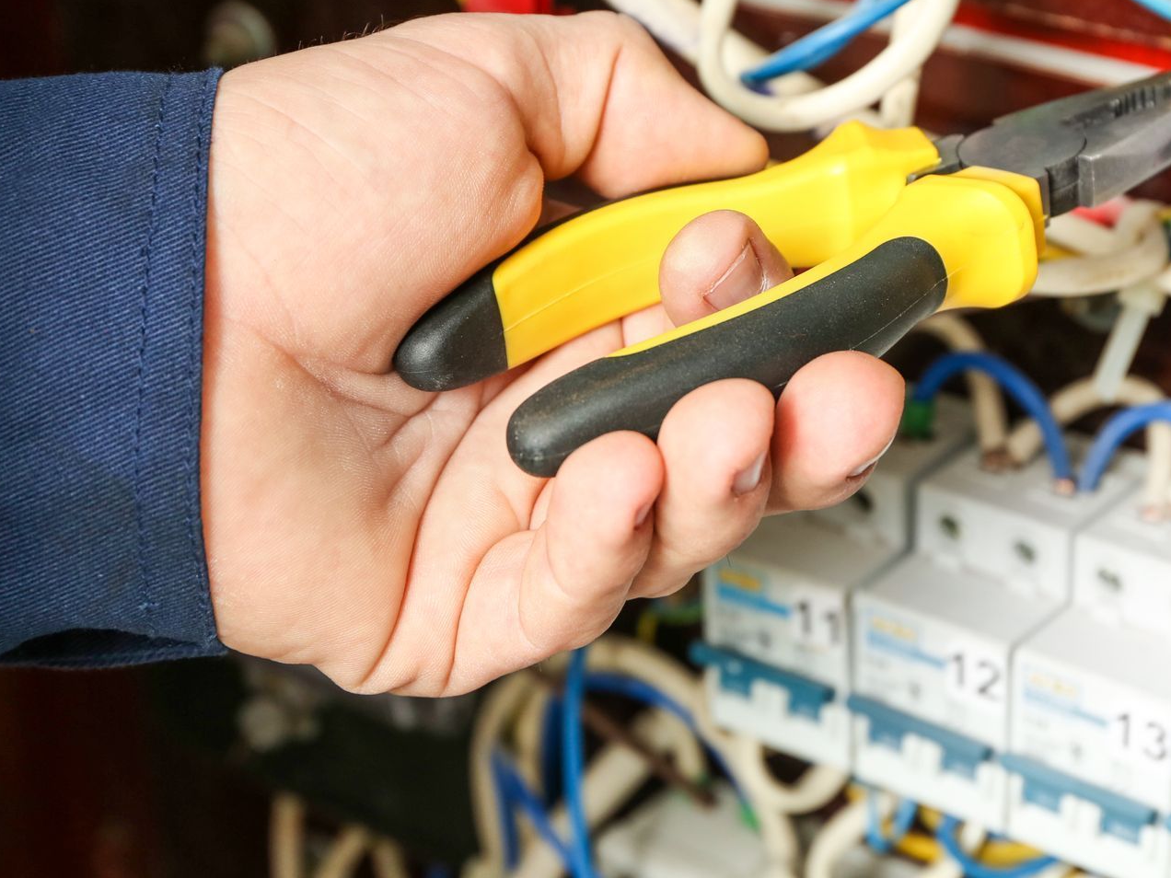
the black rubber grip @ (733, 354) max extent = 8.2 cm
